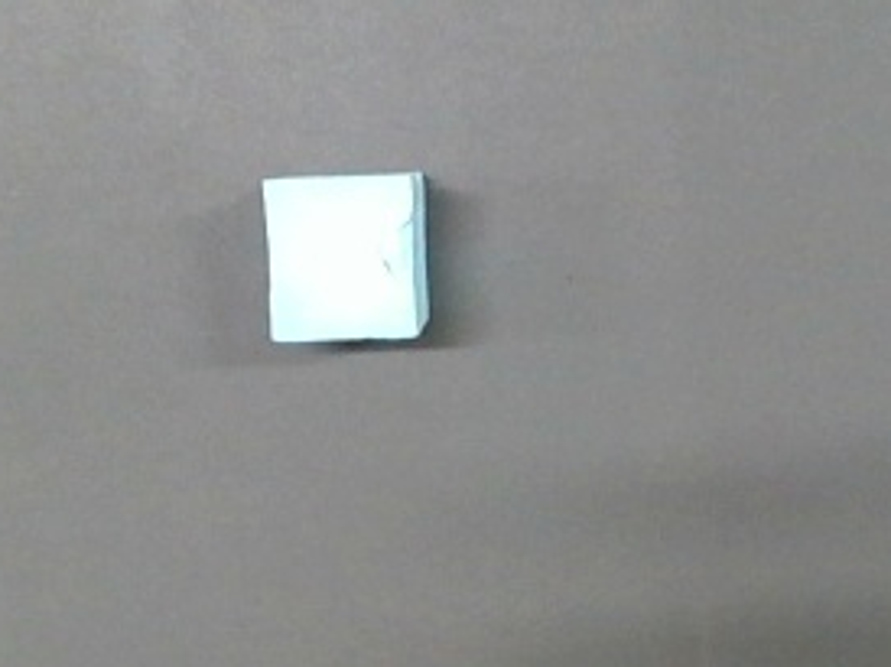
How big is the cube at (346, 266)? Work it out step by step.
Real span ~ 6.5 cm
Endpoints: (344, 178), (349, 341)
Span in pixels = sqrt((349 - 344)**2 + (341 - 178)**2) = 163 px
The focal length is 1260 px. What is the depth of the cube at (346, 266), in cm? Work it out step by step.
Distance = focal length * real span / span in pixels = 1260 * 6.5 / 163 = 50.2 cm
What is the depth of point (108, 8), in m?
0.520
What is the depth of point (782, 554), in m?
0.566
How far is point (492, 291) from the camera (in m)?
0.544
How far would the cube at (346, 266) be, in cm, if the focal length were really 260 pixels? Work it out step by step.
Distance = focal length * real span / span in pixels = 260 * 6.5 / 163 = 10.4 cm
